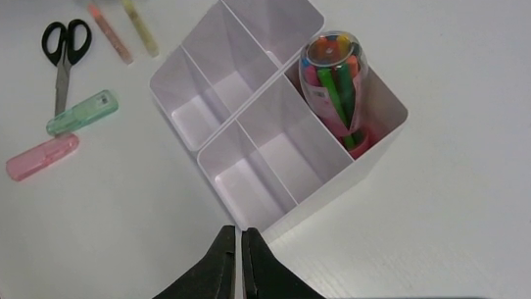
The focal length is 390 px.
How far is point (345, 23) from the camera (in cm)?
45.1
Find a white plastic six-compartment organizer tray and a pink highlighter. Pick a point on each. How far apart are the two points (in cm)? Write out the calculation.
White plastic six-compartment organizer tray: at (225, 89), depth ≈ 44.1 cm
Pink highlighter: at (40, 156), depth ≈ 43.5 cm
Gap across the image ≈ 22.4 cm
Depth gap = 44.1 - 43.5 = 0.6 cm
Distance = sqrt(gap across the image^2 + depth gap^2) = sqrt(22.4^2 + 0.6^2) = 22.4 cm
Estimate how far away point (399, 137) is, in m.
0.405
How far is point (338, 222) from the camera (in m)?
0.386
